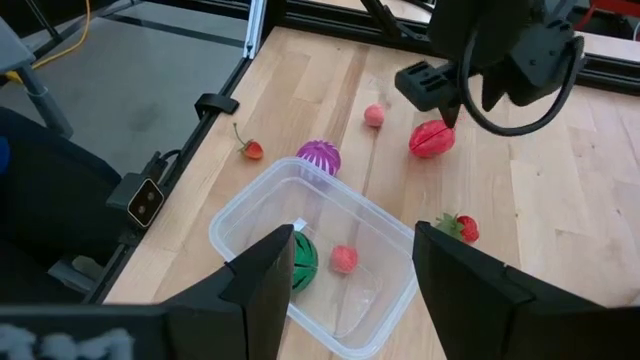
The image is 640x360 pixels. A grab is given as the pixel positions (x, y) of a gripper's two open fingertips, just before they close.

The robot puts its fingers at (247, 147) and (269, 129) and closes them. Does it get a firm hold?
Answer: No

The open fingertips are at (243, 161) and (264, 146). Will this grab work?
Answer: Yes

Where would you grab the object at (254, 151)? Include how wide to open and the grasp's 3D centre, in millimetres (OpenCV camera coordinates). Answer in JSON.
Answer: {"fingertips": [[240, 162], [262, 142]], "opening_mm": 41, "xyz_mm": [-90, -38, 421]}

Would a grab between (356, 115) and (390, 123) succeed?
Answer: Yes

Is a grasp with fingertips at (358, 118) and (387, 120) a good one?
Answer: Yes

